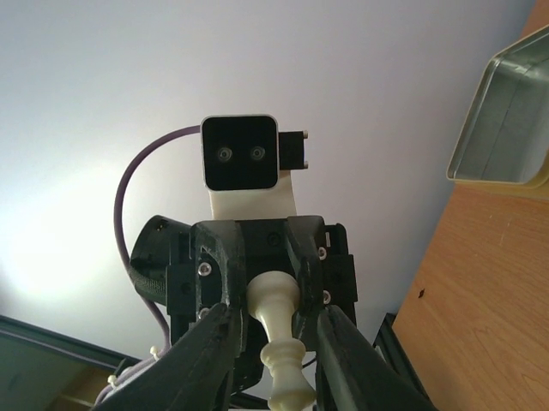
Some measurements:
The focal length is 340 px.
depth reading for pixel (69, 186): 677 millimetres
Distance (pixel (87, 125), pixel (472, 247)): 700 millimetres
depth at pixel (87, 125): 652 millimetres
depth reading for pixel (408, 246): 640 millimetres
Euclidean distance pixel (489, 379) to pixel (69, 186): 756 millimetres
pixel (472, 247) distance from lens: 460 millimetres
